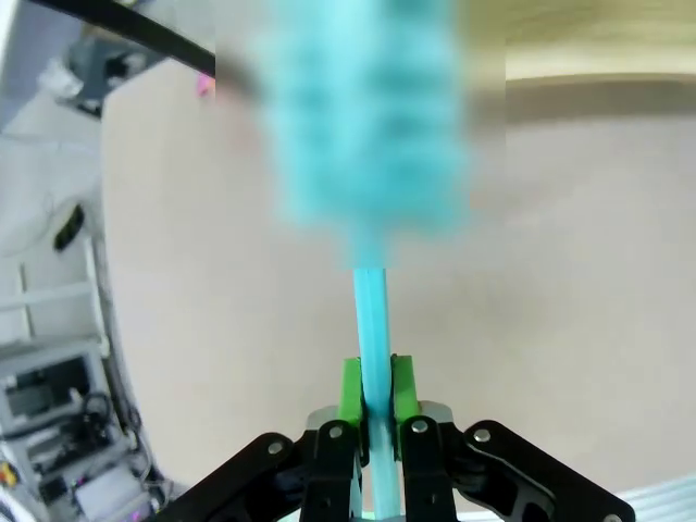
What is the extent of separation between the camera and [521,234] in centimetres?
33.8

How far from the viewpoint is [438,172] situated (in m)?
0.104

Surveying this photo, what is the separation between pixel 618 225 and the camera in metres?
0.307

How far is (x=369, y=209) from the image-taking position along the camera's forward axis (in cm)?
10.5

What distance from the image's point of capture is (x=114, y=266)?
0.499m

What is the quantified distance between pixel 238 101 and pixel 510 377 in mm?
414

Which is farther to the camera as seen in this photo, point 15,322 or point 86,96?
point 15,322

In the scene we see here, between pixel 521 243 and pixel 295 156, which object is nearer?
pixel 295 156

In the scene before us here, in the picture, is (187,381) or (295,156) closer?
(295,156)

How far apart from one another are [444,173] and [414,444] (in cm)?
7.3

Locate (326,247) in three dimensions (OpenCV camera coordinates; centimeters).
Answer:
(-2.4, -2.0, 39.6)

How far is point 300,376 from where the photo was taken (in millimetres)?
420

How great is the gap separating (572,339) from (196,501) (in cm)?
35.4

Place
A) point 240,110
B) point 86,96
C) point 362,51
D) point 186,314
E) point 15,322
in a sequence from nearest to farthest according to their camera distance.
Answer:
point 362,51 → point 240,110 → point 186,314 → point 86,96 → point 15,322

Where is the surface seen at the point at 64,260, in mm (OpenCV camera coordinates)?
(-1603, -40, 1810)

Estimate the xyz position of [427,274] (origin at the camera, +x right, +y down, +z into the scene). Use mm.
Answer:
(73, 7, 368)

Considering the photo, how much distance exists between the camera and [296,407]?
0.426 meters

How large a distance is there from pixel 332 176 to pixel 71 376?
217.8 cm

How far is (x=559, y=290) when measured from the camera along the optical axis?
33.1 centimetres

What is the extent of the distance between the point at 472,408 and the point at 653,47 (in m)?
0.347

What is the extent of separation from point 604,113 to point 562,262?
0.150 meters

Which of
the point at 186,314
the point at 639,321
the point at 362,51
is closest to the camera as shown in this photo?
the point at 362,51

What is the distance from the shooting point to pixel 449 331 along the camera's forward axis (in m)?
0.367
